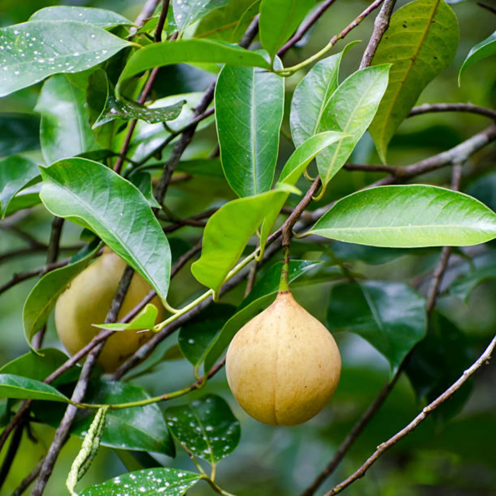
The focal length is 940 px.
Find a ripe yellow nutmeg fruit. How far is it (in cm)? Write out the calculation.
Pixel: (283, 364)
Opposite edges: (278, 424), (288, 290)
Apparent size = sqrt((288 - 278)^2 + (424 - 290)^2) = 134 px
Real size ≈ 6.6 cm
Depth = focal length * real size / apparent size = 940 * 6.6 / 134 = 46.3 cm
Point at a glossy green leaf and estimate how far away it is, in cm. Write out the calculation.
Pixel: (190, 56)
Opposite edges: (127, 62), (258, 53)
Apparent size = sqrt((258 - 127)^2 + (62 - 53)^2) = 131 px
Real size ≈ 6.2 cm
Depth = focal length * real size / apparent size = 940 * 6.2 / 131 = 44.5 cm
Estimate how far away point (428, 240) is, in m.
0.445
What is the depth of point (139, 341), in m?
0.615
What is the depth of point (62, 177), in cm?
49.3
